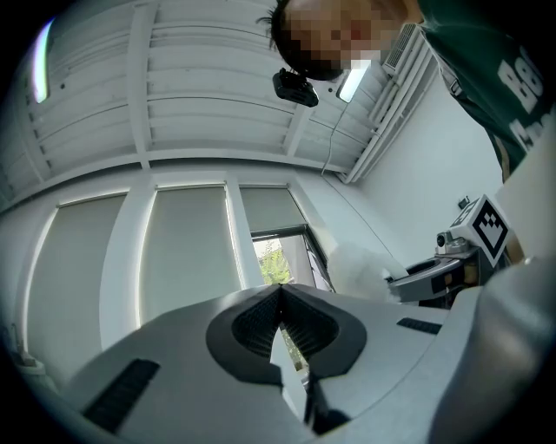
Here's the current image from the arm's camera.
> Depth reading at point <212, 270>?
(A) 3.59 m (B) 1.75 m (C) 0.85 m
(C)
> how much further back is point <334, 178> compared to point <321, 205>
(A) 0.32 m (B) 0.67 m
(B)
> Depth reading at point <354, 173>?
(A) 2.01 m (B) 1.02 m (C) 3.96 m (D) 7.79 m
(A)
